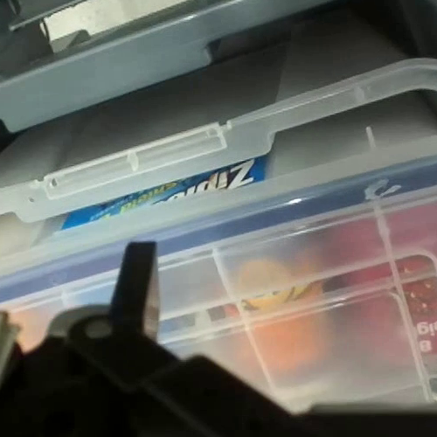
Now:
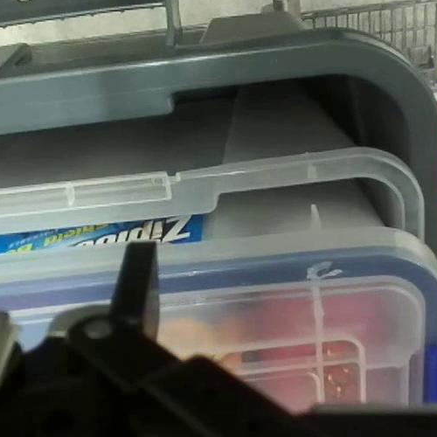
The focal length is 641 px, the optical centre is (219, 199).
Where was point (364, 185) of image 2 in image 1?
[424, 97]
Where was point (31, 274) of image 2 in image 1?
[106, 239]
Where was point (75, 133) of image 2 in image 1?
[140, 104]
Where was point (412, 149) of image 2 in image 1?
out of view
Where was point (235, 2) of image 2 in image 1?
out of view
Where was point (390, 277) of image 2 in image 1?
out of view
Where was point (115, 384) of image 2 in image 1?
on the gripper
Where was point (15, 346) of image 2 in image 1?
on the gripper
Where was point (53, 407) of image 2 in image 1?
on the gripper
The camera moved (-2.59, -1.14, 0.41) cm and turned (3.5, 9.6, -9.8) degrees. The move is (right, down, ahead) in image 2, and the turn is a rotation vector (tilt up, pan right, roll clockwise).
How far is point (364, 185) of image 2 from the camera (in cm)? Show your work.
Same point in image 1: (424, 97)
Lens distortion: small
Without the rotation = (424, 97) rotated by (-3.5, -9.6, 9.8) degrees = (320, 166)
Parallax in x = 320 - 364 = -44 px
Pixels from centre = 320 - 219 = 101 px
Depth = (focal length * move right - pixels from centre * move ahead) / parallax = (641 * (-2.59) - 101 * 0.41) / (-44) = (-1660.19 - 41.41) / (-44) = -1701.6 / (-44) = 38.7 cm
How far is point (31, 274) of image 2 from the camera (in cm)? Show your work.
Same point in image 1: (106, 239)
Lens distortion: small
Without the rotation = (106, 239) rotated by (-3.5, -9.6, 9.8) degrees = (-19, 251)
Parallax in x = -19 - 31 = -50 px
Pixels from centre = -19 - 219 = -238 px
Depth = (focal length * move right - pixels from centre * move ahead) / parallax = (641 * (-2.59) - (-238) * 0.41) / (-50) = (-1660.19 - (-97.58)) / (-50) = -1562.61 / (-50) = 31.3 cm
